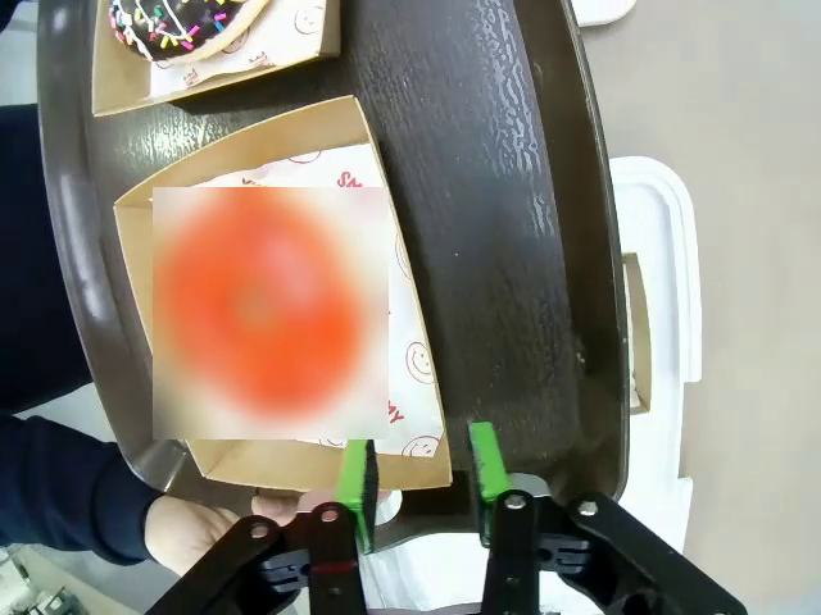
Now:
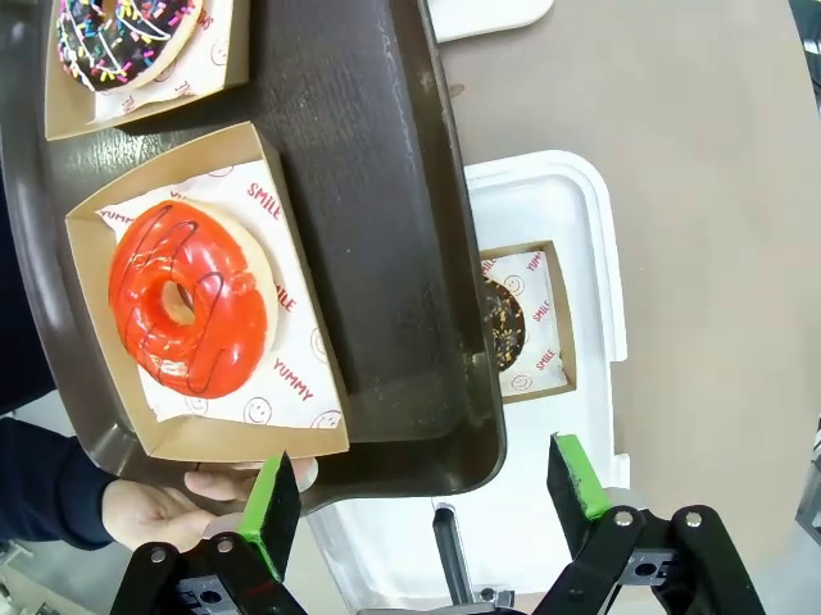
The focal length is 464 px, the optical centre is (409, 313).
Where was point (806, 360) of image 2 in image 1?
out of view
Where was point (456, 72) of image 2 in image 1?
hidden
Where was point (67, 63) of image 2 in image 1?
[120, 29]
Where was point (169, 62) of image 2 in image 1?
[242, 30]
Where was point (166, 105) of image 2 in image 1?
[239, 76]
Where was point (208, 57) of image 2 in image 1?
[291, 25]
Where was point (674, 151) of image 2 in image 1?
[755, 164]
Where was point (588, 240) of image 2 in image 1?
[669, 253]
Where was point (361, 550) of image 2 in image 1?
[406, 566]
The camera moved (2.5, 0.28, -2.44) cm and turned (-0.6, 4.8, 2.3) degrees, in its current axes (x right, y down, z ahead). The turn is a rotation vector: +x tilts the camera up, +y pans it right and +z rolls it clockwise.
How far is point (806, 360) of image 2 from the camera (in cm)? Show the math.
Same point in image 1: out of view, so can't triangulate
Depth: about 34.9 cm
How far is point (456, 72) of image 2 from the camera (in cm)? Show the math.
Same point in image 1: hidden, so can't triangulate
Depth: about 35.1 cm
